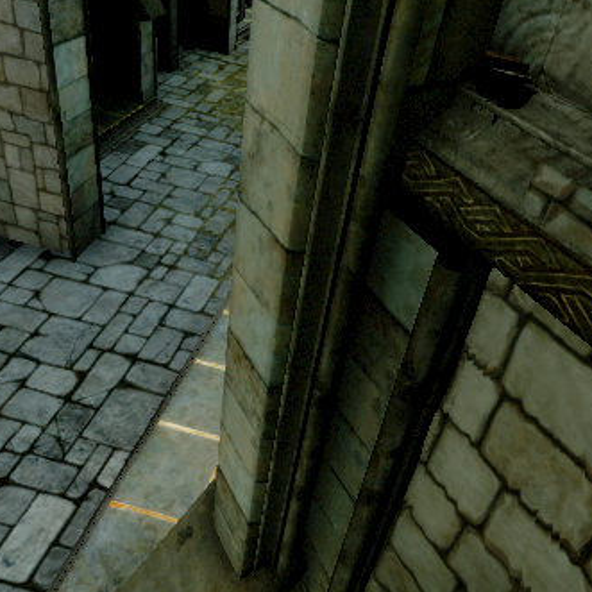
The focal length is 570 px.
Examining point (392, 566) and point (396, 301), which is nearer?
point (396, 301)

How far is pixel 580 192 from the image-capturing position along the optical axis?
4.15ft

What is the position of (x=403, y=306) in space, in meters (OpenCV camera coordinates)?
(0.36, 0.03, 1.89)

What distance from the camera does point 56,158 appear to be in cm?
918

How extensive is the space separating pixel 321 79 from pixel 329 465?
5.84 feet

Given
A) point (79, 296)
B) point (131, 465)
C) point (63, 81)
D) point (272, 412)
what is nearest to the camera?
point (272, 412)

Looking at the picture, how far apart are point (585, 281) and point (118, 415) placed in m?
7.45

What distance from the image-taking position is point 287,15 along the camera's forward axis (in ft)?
5.07

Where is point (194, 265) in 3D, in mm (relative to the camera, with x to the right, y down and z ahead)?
(-1775, -588, 10533)

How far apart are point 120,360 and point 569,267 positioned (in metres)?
8.04

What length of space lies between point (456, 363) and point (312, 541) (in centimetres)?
162

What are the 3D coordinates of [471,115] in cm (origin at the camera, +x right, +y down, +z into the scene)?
(53, -55, 164)

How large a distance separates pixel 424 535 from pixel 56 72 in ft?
27.0

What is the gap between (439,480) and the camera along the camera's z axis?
2.06 metres

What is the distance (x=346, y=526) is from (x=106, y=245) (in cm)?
898

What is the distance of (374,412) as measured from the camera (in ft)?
7.26

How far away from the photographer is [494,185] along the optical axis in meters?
1.50

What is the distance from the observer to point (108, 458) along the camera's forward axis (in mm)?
7472

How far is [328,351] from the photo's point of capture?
6.95ft

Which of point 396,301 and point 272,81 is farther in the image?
point 396,301

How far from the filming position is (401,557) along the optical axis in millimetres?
2428

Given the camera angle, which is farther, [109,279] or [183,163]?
[183,163]

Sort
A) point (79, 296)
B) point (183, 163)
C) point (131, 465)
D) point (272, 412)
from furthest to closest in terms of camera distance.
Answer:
point (183, 163), point (79, 296), point (131, 465), point (272, 412)
